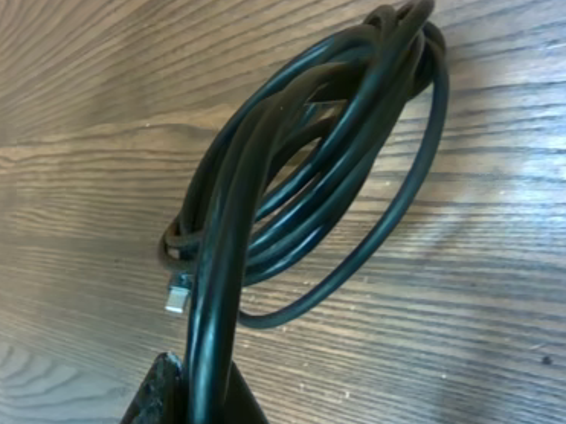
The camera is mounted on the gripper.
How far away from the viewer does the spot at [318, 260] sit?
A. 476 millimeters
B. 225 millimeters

B. 225 millimeters

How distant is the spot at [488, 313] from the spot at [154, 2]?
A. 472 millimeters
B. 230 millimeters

B. 230 millimeters

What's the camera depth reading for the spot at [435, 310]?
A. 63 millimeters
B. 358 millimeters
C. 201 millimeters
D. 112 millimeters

C. 201 millimeters

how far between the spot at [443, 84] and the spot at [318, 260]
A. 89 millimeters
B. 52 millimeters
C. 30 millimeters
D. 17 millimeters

A. 89 millimeters

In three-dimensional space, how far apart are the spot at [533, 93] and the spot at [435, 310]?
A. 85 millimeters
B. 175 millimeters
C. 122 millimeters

A. 85 millimeters

